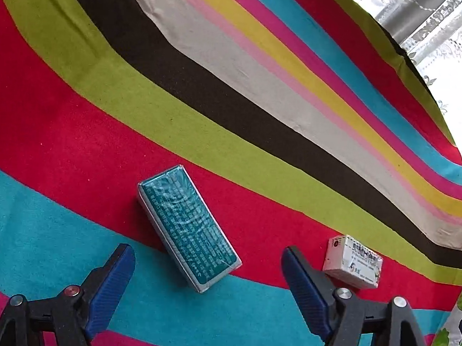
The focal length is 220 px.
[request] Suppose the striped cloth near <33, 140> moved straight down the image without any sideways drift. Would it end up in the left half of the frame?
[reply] Yes
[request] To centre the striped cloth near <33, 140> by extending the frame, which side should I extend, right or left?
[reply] Left
